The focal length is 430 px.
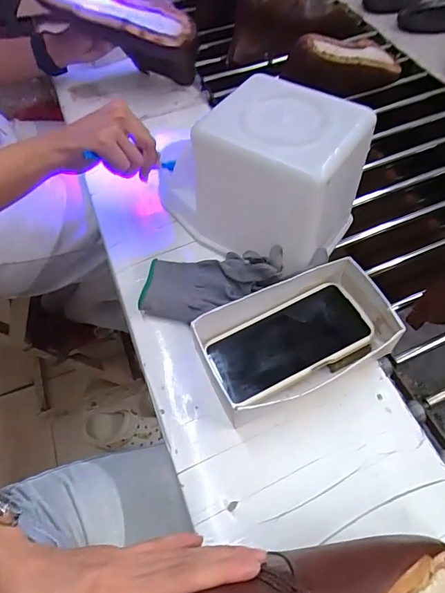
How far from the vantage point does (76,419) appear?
1218 mm

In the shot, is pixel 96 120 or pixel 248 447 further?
pixel 96 120

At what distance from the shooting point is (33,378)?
4.384 feet

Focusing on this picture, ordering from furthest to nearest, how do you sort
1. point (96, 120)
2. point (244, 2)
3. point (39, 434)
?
point (39, 434) > point (244, 2) > point (96, 120)

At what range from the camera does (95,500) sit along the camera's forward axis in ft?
1.451

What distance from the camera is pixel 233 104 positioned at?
43.9 cm

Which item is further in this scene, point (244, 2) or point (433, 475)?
point (244, 2)

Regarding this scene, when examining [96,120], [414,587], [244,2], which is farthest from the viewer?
[244,2]

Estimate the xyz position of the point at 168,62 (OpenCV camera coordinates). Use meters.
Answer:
(-0.089, -0.387, 0.709)

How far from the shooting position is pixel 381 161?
68.8 centimetres

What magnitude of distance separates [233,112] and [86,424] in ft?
3.336

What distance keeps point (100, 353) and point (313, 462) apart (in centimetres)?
106.0

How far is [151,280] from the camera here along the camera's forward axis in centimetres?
49.7

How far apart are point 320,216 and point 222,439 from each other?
0.776 feet

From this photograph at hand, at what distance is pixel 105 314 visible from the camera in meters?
0.989

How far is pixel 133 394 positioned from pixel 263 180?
3.263ft

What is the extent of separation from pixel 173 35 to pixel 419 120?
0.450 meters

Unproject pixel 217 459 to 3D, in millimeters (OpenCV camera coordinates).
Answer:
(-5, 152, 400)

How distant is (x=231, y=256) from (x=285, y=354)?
0.469ft

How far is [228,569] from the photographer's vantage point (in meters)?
0.250

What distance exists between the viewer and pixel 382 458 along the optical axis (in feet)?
1.308

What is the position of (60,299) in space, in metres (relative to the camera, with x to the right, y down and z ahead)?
(-0.361, 0.007, 0.955)

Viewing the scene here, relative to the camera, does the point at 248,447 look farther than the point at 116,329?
No
